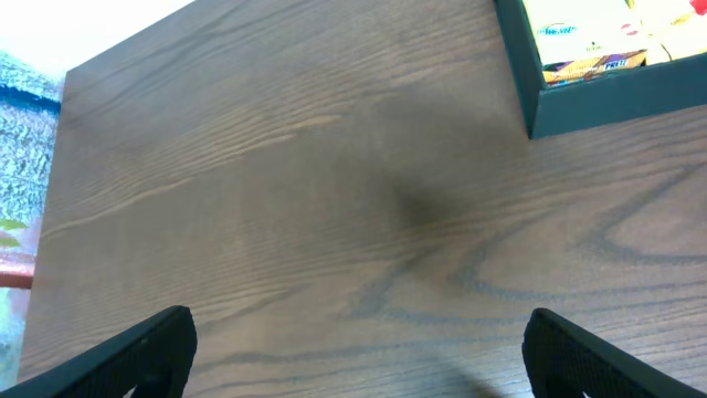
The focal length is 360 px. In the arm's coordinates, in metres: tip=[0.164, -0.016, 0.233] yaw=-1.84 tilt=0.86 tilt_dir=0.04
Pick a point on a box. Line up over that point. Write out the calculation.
Box: pixel (649, 90)
Spot straight below the gripper: (447, 331)
Gap right in the image ≈ 0.173 m
Gap up in the image ≈ 0.179 m
Image right, in the arm's axes = (cos(yaw), sin(yaw)) = (cos(-1.84), sin(-1.84)) = (-0.266, -0.964)
Image up, in the arm's axes = (-sin(yaw), cos(yaw)) = (0.964, -0.266)
Move = gap right · image right + gap up · image up = 0.173 · (-0.266, -0.964) + 0.179 · (0.964, -0.266) = (0.127, -0.214) m
Target = tip + move = (0.164, -0.016) + (0.127, -0.214) = (0.291, -0.230) m
Distance to move = √(0.127² + (-0.214)²) = 0.249 m
Already lined up (within 0.02 m)? 0.249 ≥ 0.02, so no
